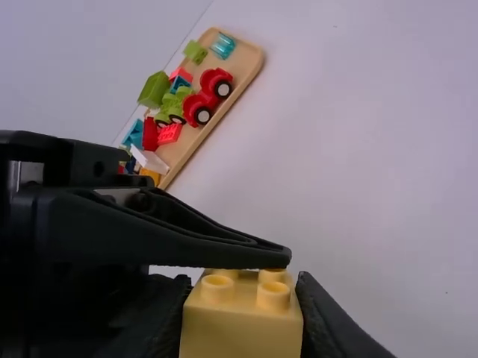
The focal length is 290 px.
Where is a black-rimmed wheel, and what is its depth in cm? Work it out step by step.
Pixel: (222, 89)
Endpoints: (223, 80), (223, 98)
Apparent size = 98 - 80 = 18 px
Actual size ≈ 2.6 cm
Distance = focal length * actual size / apparent size = 290 * 2.6 / 18 = 41.9 cm
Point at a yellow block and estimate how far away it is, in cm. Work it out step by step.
Pixel: (241, 313)
Endpoints: (183, 313), (301, 313)
Apparent size = 301 - 183 = 118 px
Actual size ≈ 3.1 cm
Distance = focal length * actual size / apparent size = 290 * 3.1 / 118 = 7.6 cm
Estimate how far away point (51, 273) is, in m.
0.094
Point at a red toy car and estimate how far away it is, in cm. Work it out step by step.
Pixel: (199, 104)
Endpoints: (187, 122), (226, 70)
Apparent size = sqrt((226 - 187)^2 + (122 - 70)^2) = 65 px
Actual size ≈ 9.4 cm
Distance = focal length * actual size / apparent size = 290 * 9.4 / 65 = 41.9 cm
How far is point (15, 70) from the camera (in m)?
0.609
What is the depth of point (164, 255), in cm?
9.1
